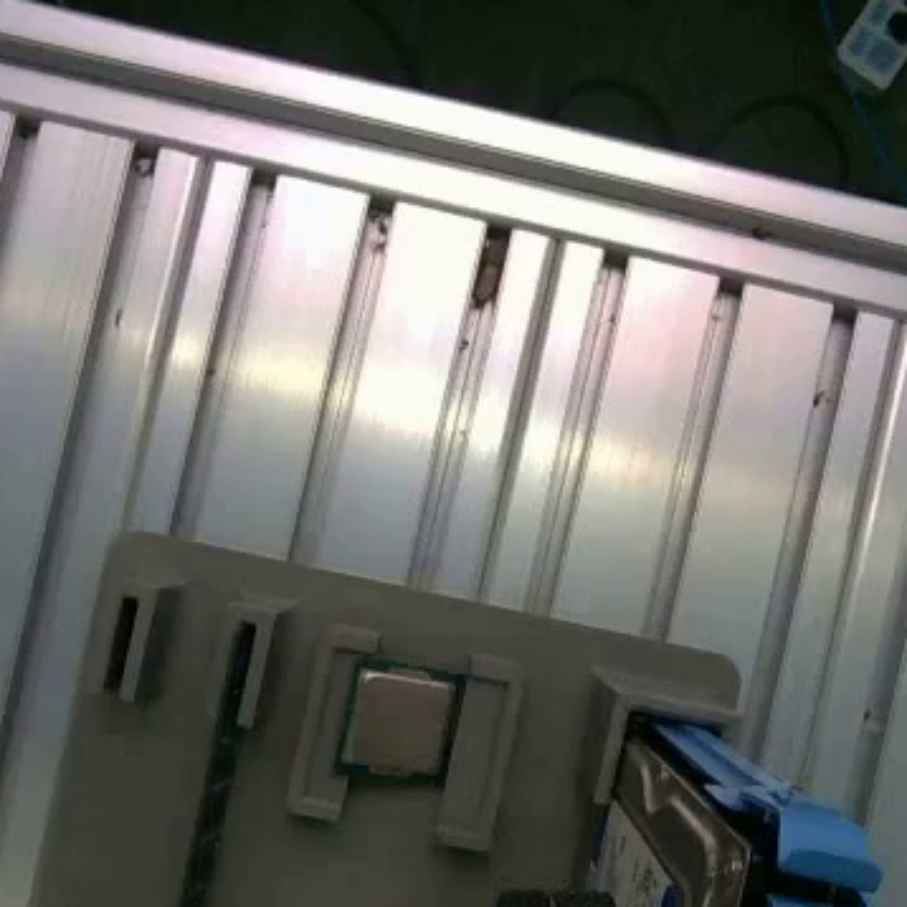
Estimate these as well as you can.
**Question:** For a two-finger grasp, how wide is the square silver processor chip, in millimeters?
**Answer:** 30

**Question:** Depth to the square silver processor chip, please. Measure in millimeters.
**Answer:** 313

